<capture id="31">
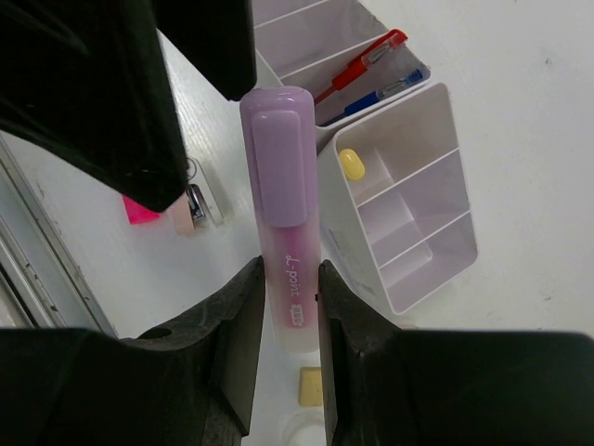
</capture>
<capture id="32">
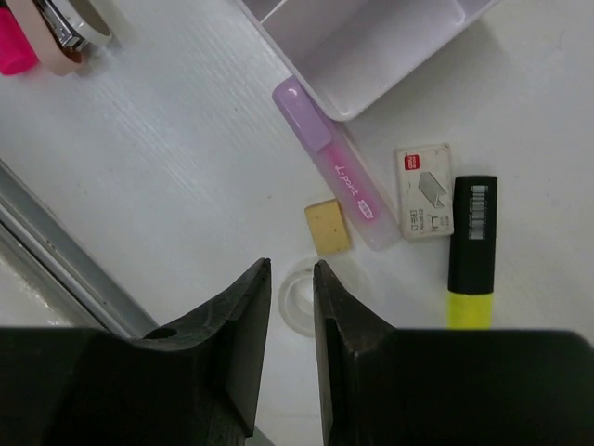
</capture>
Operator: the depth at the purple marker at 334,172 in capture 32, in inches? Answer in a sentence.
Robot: Looking through the camera, the purple marker at 334,172 in capture 32 is about 8.7 inches away.
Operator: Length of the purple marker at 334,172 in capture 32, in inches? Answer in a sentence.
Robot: The longest side of the purple marker at 334,172 in capture 32 is approximately 4.8 inches.
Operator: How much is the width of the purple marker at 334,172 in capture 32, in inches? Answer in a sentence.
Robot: The span of the purple marker at 334,172 in capture 32 from edge to edge is 0.9 inches.
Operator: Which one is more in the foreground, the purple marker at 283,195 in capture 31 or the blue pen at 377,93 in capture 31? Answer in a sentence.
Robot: Of the purple marker at 283,195 in capture 31 and the blue pen at 377,93 in capture 31, nearest the camera position is the purple marker.
